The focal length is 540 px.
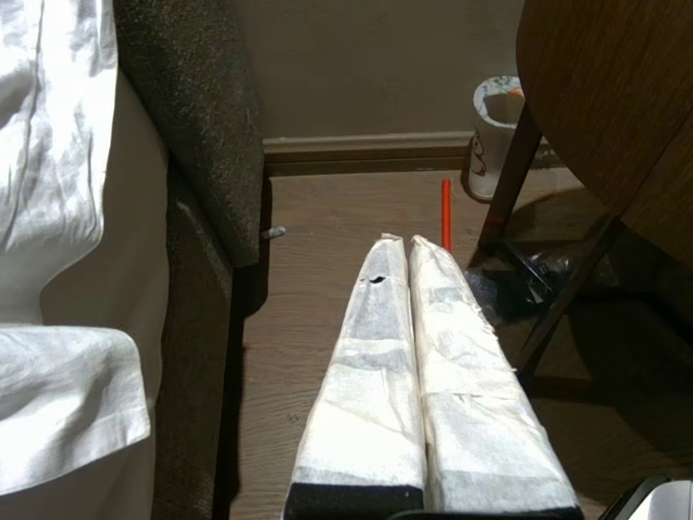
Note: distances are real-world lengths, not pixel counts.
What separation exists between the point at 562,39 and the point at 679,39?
0.301 ft

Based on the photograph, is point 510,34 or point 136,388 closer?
point 136,388

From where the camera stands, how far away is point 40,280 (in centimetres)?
25.0

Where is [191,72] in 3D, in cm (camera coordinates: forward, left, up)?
(47.4, 13.4, 16.3)

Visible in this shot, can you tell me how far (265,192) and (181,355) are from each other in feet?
1.603

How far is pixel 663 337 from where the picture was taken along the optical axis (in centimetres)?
75.7

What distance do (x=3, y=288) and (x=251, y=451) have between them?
54.3 cm

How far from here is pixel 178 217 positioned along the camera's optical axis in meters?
0.518

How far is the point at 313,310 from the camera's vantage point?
0.821 meters

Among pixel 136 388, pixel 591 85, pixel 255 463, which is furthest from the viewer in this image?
pixel 255 463

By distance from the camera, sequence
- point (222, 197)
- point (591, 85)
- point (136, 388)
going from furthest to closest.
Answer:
1. point (222, 197)
2. point (591, 85)
3. point (136, 388)

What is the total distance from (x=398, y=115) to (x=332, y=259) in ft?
0.827

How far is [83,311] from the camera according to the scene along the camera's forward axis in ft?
1.027

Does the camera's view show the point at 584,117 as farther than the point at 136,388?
Yes

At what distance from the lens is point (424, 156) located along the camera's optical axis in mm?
926

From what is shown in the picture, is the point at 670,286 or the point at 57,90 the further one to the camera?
the point at 670,286

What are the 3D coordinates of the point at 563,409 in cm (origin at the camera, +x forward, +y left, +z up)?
(71.9, -29.7, -20.4)

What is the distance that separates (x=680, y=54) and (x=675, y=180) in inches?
2.78

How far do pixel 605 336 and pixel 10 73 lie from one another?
75.8 cm

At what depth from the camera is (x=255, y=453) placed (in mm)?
715

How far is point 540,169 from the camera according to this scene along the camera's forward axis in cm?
93.1

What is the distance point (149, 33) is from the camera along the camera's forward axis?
390 mm

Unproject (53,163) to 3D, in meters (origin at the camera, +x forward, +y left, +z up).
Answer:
(0.264, 0.142, 0.047)
